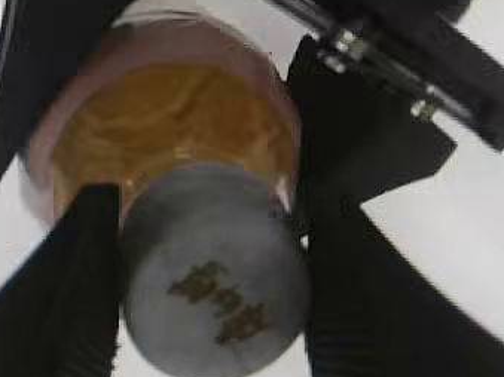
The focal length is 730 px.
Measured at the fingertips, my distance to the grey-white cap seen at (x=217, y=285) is 1.9 centimetres.
